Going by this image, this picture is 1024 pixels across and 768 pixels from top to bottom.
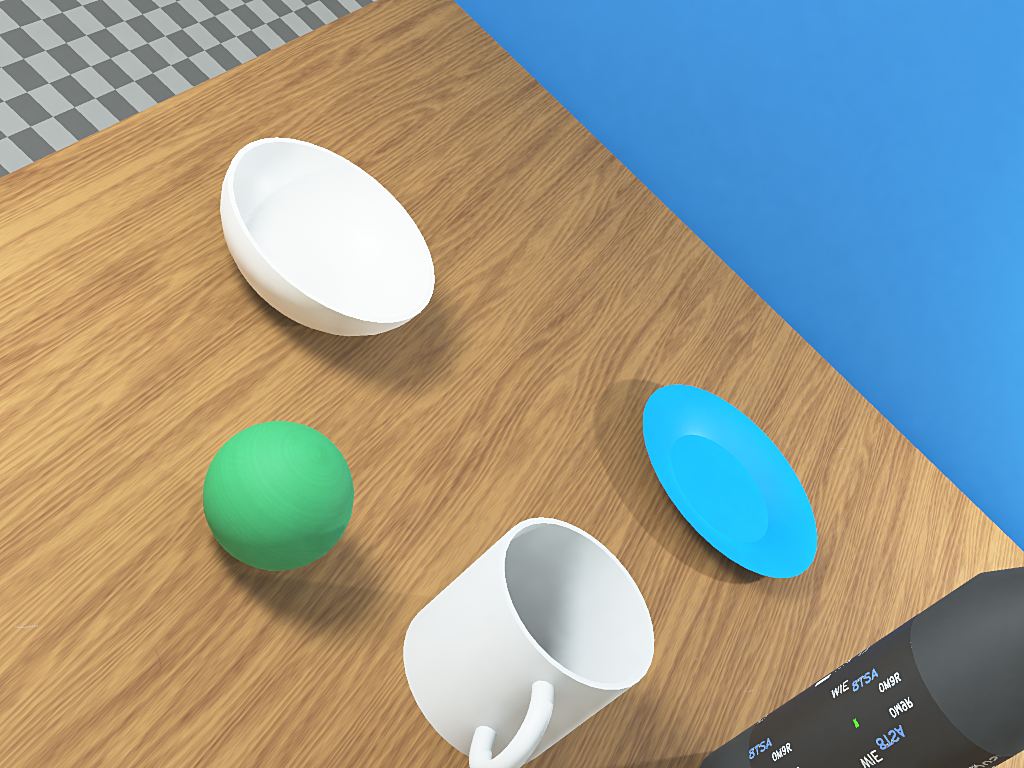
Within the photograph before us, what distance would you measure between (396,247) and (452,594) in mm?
244

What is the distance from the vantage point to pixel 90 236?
28.73 inches

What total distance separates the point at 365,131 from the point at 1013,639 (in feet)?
1.706

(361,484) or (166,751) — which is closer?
(166,751)

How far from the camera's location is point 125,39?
207.5 centimetres

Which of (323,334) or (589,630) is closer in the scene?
(589,630)

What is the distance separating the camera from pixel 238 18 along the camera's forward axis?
2290 mm

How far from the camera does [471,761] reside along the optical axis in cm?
64.2

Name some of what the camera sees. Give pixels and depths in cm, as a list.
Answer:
- ball [278, 495]: 62.0 cm
- plate [729, 481]: 95.1 cm

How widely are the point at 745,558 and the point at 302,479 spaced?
0.359 m

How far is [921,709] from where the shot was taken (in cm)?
66.1

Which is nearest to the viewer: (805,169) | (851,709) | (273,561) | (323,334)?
(273,561)

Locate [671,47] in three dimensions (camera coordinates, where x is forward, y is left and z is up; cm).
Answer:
(112.4, -12.3, 25.9)

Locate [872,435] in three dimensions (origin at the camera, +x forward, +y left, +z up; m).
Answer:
(1.129, -0.278, -0.040)

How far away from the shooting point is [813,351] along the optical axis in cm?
115.5

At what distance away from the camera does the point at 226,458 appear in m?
0.632

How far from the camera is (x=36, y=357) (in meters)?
0.660

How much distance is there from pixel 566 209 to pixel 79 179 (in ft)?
1.303
